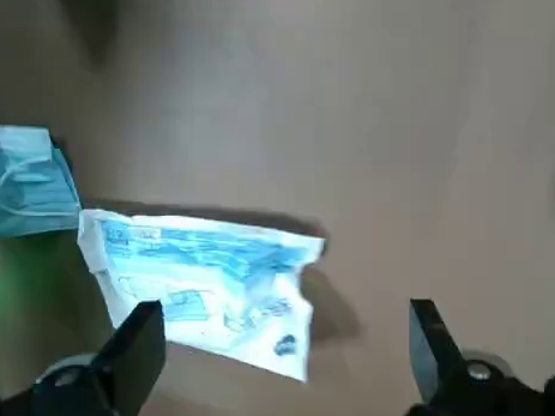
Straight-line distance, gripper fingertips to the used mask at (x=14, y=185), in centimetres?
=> 35.7
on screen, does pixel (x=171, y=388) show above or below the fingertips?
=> below
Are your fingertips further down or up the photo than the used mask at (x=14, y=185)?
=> down
